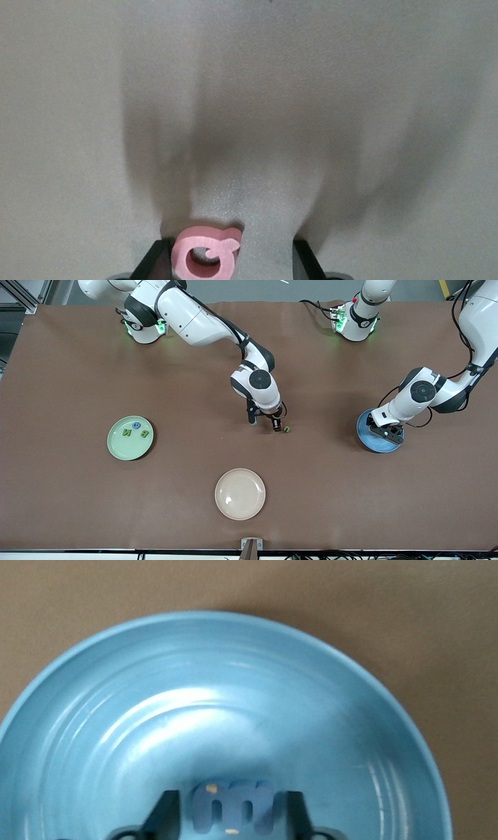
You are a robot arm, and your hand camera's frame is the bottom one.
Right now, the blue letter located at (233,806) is 12 millimeters from the gripper tips.
